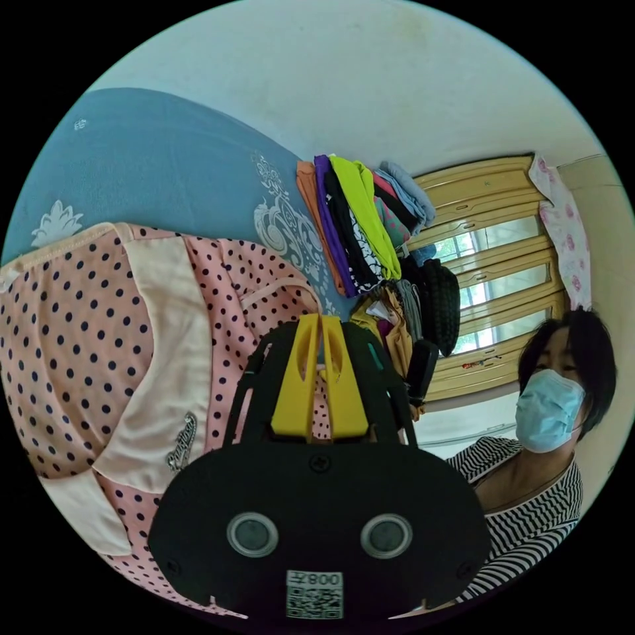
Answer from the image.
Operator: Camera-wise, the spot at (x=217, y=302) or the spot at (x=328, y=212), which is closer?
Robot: spot at (x=217, y=302)
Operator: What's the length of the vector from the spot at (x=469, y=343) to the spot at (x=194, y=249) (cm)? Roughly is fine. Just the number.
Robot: 205
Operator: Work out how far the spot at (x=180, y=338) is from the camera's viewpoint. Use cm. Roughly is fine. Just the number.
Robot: 16
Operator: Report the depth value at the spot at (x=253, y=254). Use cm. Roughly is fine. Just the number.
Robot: 26
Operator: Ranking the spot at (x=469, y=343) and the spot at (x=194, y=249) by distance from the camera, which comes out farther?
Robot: spot at (x=469, y=343)
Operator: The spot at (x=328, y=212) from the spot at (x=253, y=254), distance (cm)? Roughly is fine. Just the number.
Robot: 35
